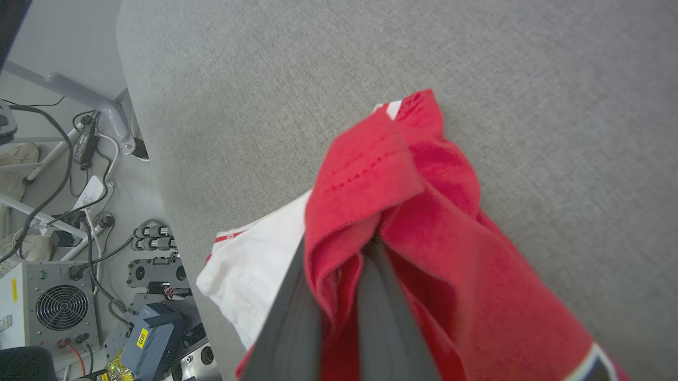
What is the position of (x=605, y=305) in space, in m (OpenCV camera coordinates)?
(0.118, 0.053, 0.107)

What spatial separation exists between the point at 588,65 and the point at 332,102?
146 millimetres

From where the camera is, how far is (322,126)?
177mm

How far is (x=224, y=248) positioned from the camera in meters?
0.17

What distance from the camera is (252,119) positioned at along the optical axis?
7.99 inches

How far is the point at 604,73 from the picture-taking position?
5.08 inches

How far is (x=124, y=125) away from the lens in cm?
80.9

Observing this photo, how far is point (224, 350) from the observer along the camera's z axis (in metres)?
0.18

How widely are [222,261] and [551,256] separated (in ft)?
0.58

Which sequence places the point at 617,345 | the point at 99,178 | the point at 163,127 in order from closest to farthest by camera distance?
1. the point at 617,345
2. the point at 163,127
3. the point at 99,178

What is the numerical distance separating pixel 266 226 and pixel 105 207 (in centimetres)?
93.9

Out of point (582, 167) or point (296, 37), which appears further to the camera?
point (296, 37)

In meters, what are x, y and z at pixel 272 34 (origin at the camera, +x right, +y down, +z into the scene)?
(-0.053, -0.126, 0.214)

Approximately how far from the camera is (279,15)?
0.22 meters

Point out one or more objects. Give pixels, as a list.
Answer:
- red cloth (392,211)

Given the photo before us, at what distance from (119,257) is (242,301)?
2.712 ft

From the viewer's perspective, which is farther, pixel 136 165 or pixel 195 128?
pixel 136 165

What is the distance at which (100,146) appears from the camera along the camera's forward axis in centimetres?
88.2
